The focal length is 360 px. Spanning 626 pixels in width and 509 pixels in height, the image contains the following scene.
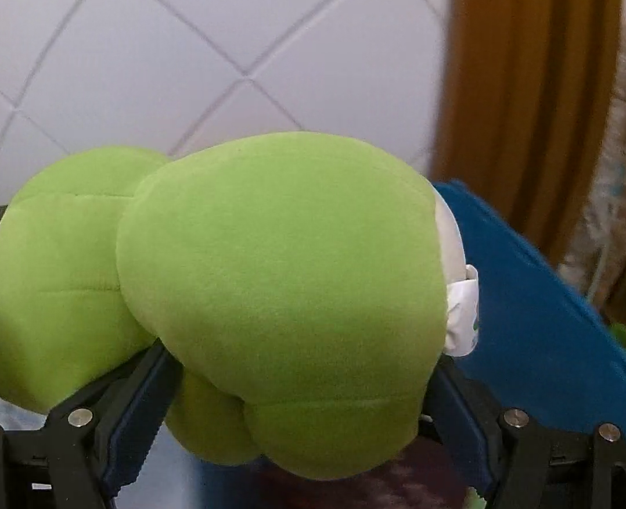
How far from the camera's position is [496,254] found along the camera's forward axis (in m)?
0.459

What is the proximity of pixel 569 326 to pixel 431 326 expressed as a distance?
347 millimetres

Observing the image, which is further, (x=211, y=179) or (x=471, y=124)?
(x=471, y=124)

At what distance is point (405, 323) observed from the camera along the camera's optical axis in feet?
0.307

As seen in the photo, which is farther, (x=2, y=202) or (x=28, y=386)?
(x=2, y=202)

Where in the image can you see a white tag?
[463,315]

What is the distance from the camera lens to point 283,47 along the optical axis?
631 mm

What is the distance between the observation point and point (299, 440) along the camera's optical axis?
10.2 cm

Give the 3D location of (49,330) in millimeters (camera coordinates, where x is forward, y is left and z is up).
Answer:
(94, 87, -26)

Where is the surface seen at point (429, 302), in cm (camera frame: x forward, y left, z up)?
(9.5, -3.2, -1.3)

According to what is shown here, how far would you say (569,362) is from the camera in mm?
316

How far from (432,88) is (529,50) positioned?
0.804 feet

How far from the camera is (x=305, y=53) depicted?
0.643 metres

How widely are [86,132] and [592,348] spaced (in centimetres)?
96.0

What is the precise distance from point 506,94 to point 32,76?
3.412 feet

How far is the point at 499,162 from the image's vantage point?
689 millimetres

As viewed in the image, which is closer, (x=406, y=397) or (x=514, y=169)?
(x=406, y=397)

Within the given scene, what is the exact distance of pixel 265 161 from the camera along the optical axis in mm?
104

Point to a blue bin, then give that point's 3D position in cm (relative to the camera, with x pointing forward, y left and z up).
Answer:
(539,332), at (37.0, -27.6, -9.7)
